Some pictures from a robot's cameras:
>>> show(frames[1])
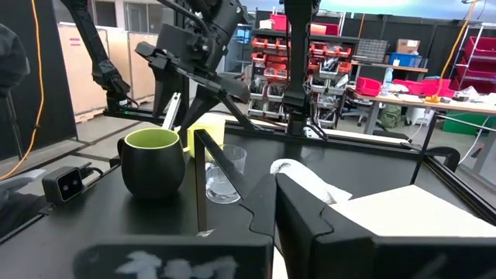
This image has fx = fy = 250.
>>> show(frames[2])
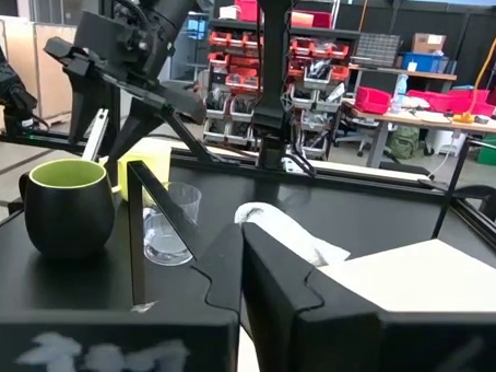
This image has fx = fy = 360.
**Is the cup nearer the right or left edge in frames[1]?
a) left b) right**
a) left

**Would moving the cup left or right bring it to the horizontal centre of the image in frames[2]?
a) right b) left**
a) right

